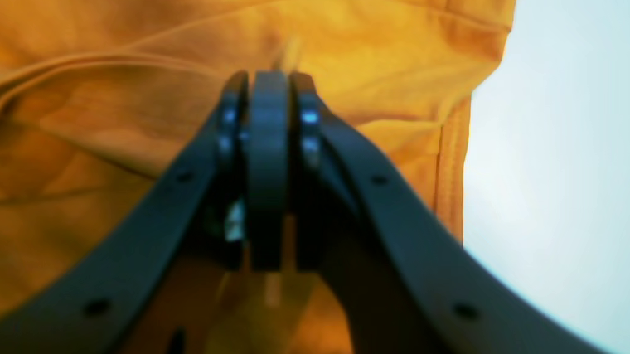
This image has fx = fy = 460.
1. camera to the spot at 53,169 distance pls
About 14.8 cm.
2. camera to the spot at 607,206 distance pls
About 16.2 cm.
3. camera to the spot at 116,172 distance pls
About 14.8 cm.
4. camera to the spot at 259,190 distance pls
About 8.9 cm.
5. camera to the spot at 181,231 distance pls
About 7.0 cm.
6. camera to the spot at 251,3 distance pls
About 14.0 cm.
